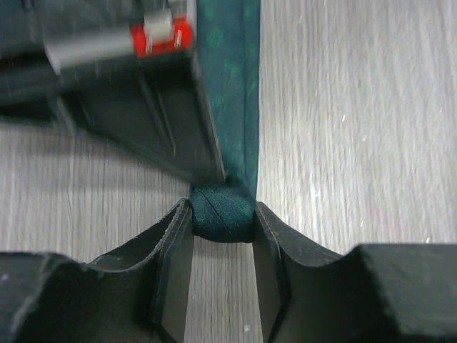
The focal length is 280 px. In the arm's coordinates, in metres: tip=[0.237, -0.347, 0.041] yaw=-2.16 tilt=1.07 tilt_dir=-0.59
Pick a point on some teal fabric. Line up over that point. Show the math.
Teal fabric: pixel (227, 23)
Where the gripper would land: (222, 207)
Gap right in the picture ≈ 0.002 m
Gap up in the picture ≈ 0.119 m
Picture right, in the arm's axes = (cos(yaw), sin(yaw)) = (cos(-2.16), sin(-2.16)) = (-0.556, -0.831)
Picture up, in the arm's axes = (-sin(yaw), cos(yaw)) = (0.831, -0.556)
Move = gap right · picture right + gap up · picture up = 0.002 · (-0.556, -0.831) + 0.119 · (0.831, -0.556) = (0.098, -0.068) m
Goal = tip + move = (0.237, -0.347) + (0.098, -0.068) = (0.335, -0.415) m
Distance to move = √(0.098² + (-0.068)²) = 0.119 m
Lined up before the move (within 0.02 m)? 0.119 ≥ 0.02, so no
